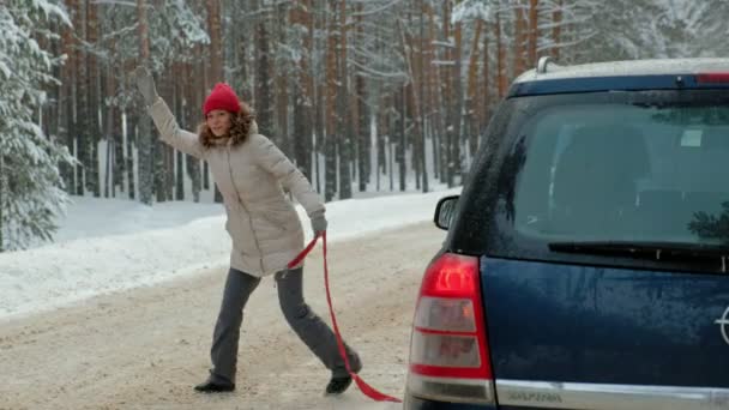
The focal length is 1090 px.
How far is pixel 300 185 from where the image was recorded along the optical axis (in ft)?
22.0

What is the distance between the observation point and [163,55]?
41.3m

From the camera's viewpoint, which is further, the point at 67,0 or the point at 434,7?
the point at 434,7

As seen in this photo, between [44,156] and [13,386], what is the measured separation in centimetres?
2001

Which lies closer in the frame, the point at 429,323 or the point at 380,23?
the point at 429,323

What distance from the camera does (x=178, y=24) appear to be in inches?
1596

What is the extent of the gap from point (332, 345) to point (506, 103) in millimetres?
3859

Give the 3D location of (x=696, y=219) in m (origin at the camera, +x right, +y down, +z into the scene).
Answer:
(0.92, 0.04, 3.02)

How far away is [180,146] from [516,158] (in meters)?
4.19

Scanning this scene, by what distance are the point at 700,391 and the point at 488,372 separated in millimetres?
572

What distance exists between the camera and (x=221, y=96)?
6746mm

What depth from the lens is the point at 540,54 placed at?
140 ft

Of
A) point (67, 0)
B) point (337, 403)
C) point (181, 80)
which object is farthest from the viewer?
point (181, 80)

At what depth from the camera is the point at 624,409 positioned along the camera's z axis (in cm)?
294

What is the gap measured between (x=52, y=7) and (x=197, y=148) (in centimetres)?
2120

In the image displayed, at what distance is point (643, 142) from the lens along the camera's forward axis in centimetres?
321

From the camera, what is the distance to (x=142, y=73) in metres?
7.11

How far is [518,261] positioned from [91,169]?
4503cm

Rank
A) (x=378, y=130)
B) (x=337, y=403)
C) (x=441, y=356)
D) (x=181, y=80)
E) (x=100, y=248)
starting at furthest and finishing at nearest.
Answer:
(x=378, y=130) → (x=181, y=80) → (x=100, y=248) → (x=337, y=403) → (x=441, y=356)

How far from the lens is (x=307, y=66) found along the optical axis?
4584 cm

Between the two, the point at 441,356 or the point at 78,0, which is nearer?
the point at 441,356

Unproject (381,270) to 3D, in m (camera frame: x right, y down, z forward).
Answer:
(0.21, 0.80, 13.46)

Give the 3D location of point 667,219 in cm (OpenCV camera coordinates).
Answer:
(84, 4, 305)
